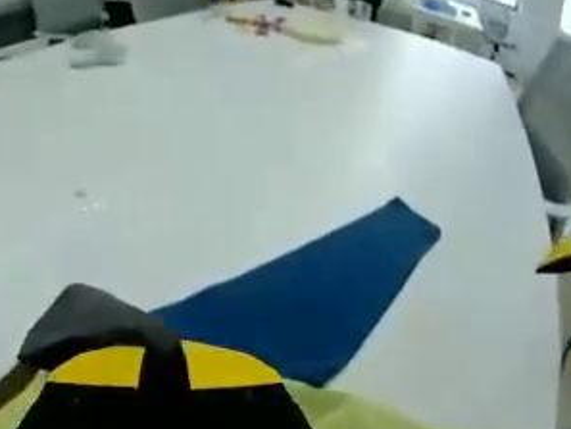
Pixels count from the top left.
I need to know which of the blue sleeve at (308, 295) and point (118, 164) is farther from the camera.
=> point (118, 164)
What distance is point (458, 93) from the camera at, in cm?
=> 104.4 cm
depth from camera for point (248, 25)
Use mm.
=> 1256 mm
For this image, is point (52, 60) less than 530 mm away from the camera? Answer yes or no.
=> no
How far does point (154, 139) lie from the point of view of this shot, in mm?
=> 574 mm
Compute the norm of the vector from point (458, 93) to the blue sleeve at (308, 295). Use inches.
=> 35.4 in
